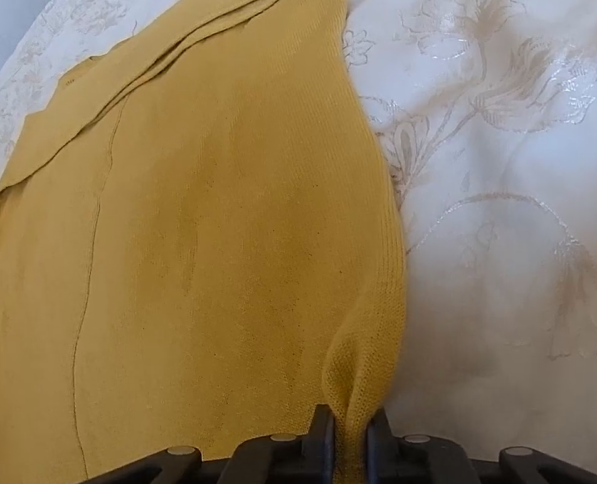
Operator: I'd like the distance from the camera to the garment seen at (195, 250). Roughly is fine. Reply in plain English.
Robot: Approximately 237 mm.
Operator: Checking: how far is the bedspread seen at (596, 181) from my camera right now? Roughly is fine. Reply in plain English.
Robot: Depth: 149 mm.
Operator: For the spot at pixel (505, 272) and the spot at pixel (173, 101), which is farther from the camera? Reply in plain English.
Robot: It would be the spot at pixel (173, 101).
